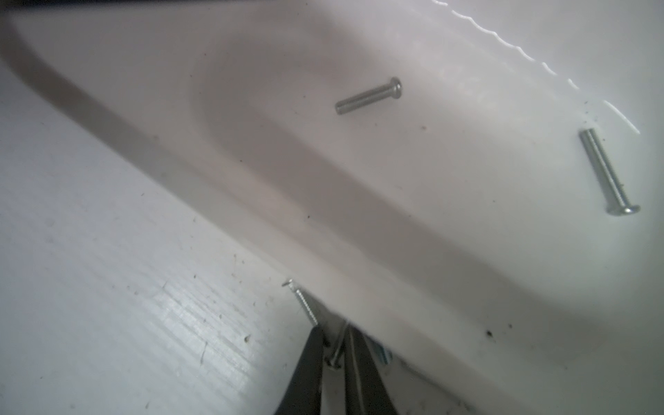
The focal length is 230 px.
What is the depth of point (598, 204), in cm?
12.1
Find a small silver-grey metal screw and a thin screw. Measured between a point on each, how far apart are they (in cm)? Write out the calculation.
Small silver-grey metal screw: at (390, 90), depth ≈ 12.4 cm
Thin screw: at (289, 283), depth ≈ 10.4 cm
Gap in the image plane ≈ 10.3 cm
Depth gap = 12.4 − 10.4 = 2.0 cm
Total distance = √(gap in the image plane² + depth gap²) = √(10.3² + 2.0²) = 10.5 cm
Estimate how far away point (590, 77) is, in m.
0.14
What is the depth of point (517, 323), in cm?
10.8
